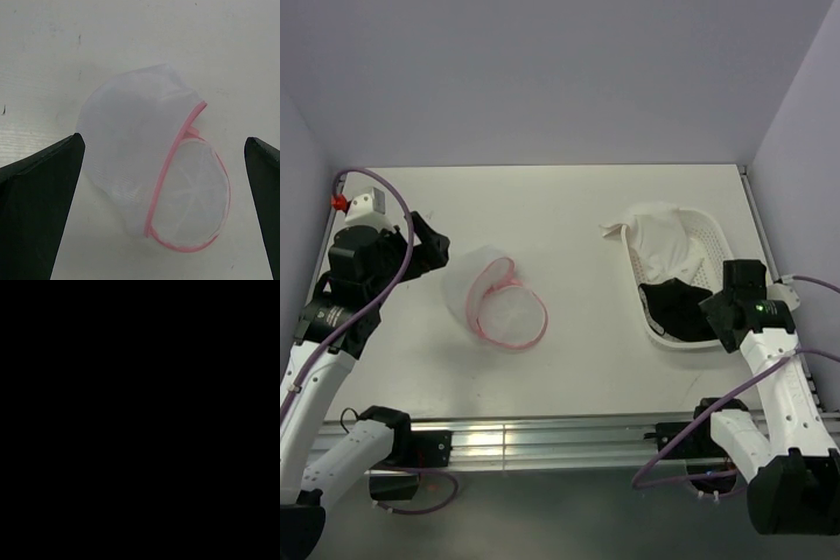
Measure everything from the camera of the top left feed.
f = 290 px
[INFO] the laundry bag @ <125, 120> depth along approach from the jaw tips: 0.17 m
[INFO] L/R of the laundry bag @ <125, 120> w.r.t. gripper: Left
